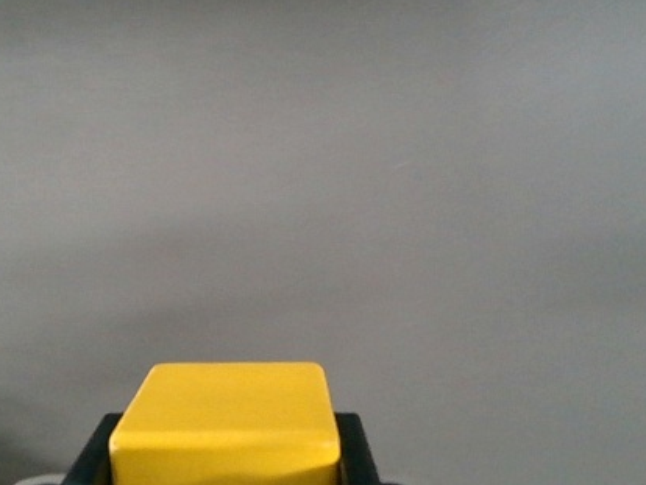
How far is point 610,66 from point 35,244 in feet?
1.454

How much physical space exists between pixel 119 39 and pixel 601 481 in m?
0.505

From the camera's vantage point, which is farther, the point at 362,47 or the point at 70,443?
the point at 70,443

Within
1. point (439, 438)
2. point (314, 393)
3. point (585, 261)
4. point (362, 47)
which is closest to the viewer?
point (314, 393)

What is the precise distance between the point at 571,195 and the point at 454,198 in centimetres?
7.9

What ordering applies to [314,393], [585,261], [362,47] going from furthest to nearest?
1. [585,261]
2. [362,47]
3. [314,393]

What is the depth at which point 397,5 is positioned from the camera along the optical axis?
16.18 inches

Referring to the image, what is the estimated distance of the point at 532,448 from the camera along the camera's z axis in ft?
1.633

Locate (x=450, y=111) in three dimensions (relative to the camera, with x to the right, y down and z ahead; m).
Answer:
(0.087, -0.091, 0.429)

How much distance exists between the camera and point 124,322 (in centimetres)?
48.7

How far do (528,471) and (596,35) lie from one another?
1.095 ft

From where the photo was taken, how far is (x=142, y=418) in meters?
0.137

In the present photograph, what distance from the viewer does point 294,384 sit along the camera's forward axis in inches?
6.43

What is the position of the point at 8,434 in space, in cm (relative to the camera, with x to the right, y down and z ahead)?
(-28.8, 17.7, 52.6)

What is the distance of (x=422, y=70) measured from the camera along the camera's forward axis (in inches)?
16.60

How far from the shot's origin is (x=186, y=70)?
0.429 m

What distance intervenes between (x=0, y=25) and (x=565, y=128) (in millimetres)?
413

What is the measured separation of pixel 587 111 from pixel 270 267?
0.809 feet

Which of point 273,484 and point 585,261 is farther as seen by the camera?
point 585,261

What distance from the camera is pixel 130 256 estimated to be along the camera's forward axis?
47.1cm

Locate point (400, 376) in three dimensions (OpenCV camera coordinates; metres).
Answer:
(0.060, 0.106, 0.487)

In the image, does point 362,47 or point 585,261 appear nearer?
point 362,47

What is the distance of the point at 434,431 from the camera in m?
0.499
